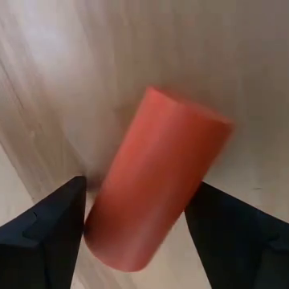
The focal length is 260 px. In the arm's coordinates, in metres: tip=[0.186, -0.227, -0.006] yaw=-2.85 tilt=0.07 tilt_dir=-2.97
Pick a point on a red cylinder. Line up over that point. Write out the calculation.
Red cylinder: pixel (156, 177)
Spot straight below the gripper: (133, 192)
Error right in the picture: about 0.002 m
Error up in the picture: about 0.020 m
Picture right, in the arm's axes = (cos(yaw), sin(yaw)) = (cos(-2.85), sin(-2.85)) = (-0.958, -0.287)
Picture up, in the arm's axes = (-sin(yaw), cos(yaw)) = (0.287, -0.958)
Move = error right * picture right + error up * picture up = 0.002 * (-0.958, -0.287) + 0.020 * (0.287, -0.958) = (0.004, -0.020) m
Target = tip + move = (0.186, -0.227) + (0.004, -0.020) = (0.190, -0.247) m
Distance to move = sqrt(0.004^2 + (-0.020)^2) = 0.02040 m
Lined up to begin with (within 0.02 m)? 0.02040 >= 0.02, so no
